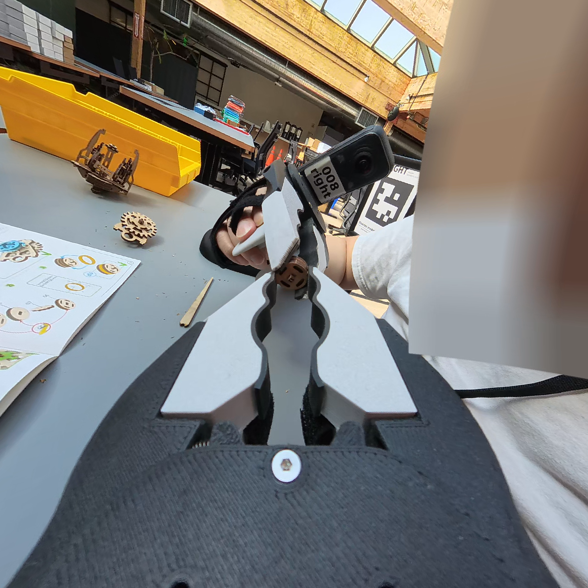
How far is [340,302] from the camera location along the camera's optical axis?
0.342ft

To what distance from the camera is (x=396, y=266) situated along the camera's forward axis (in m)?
0.37

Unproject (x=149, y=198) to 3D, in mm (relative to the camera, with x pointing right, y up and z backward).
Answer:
(-276, 181, -471)

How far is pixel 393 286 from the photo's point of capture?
13.81 inches

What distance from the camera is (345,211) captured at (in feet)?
12.00

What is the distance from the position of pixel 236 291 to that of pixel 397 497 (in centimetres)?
31.1

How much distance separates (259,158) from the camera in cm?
299.7

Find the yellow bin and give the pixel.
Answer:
[95, 127]

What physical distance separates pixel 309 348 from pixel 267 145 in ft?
10.83

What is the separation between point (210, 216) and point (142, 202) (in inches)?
4.99

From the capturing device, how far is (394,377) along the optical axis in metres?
0.07

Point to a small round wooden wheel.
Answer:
[291,277]

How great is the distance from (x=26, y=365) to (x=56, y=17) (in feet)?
27.86

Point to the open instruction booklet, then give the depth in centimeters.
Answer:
(47, 286), 22.0 centimeters

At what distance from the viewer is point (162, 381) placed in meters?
0.07

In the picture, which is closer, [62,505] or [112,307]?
[62,505]

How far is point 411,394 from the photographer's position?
0.07 metres

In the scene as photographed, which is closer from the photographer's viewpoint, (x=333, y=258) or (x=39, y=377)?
(x=39, y=377)

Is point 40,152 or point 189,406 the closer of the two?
point 189,406

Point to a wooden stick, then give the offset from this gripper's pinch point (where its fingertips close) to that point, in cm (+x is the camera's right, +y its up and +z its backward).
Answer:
[196,302], offset (-11.0, -2.4, -12.6)

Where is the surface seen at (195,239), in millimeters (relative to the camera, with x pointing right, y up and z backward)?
(-165, 92, -415)

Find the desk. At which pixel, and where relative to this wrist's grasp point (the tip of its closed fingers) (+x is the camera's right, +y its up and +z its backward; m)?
(152, 318), offset (-0.138, -0.038, -0.089)

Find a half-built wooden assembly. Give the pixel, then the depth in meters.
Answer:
[105,171], 0.384 meters
